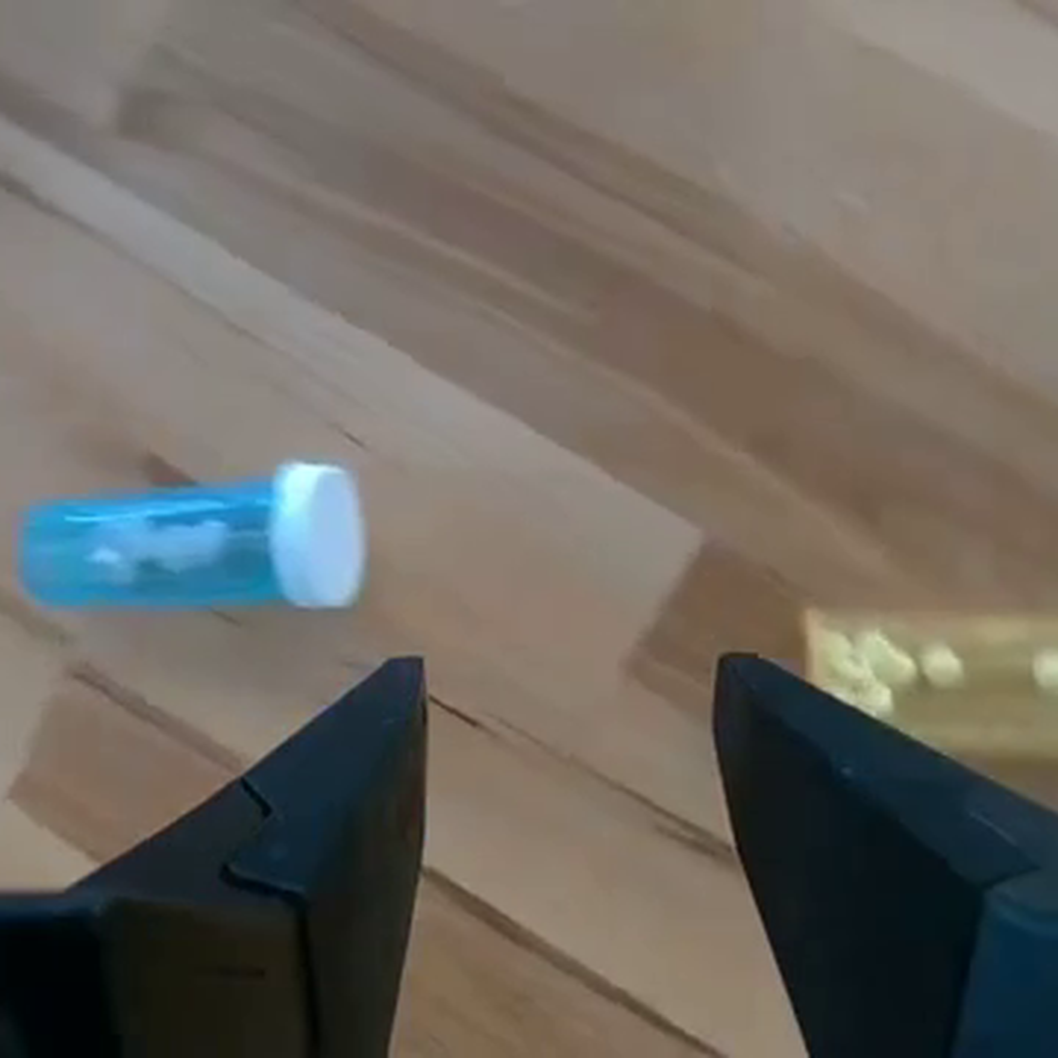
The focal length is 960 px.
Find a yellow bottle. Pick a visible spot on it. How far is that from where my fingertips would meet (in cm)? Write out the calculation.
Where the fingertips would meet: pixel (588, 694), depth ≈ 10.9 cm
Yellow bottle: pixel (1030, 683), depth ≈ 17.0 cm
Forward = object depth - fingertip depth = 17.0 - 10.9 = 6.1 cm
Right of the fingertips ≈ 8.5 cm
Down from the fingertips ≈ 0.9 cm
Straight-line distance = √(forward² + right² + down²) = √(6.1² + 8.5² + 0.9²) = 10.5 cm
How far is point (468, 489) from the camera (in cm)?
18.5
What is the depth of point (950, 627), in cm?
17.2
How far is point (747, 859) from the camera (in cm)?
9.6
